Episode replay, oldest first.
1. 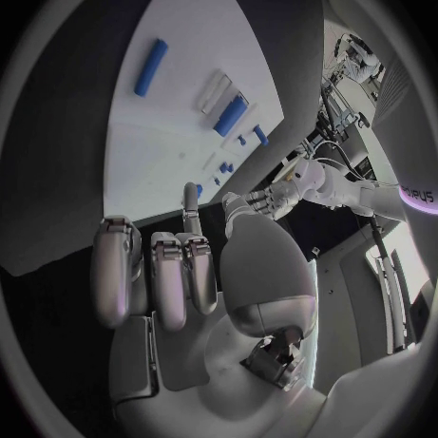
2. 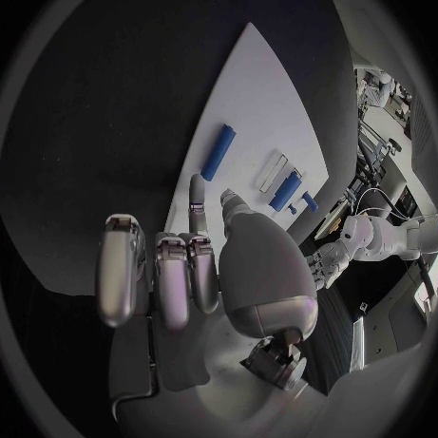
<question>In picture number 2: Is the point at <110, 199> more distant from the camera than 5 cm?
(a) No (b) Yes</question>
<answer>b</answer>
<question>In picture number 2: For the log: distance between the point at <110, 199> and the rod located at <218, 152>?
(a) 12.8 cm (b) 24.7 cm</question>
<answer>a</answer>
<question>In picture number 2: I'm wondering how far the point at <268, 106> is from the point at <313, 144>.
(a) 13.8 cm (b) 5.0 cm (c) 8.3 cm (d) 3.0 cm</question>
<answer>a</answer>
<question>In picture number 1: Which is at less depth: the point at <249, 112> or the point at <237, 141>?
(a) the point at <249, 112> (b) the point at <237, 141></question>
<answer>a</answer>
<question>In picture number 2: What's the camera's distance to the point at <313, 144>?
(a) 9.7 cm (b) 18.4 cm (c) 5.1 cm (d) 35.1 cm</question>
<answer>b</answer>
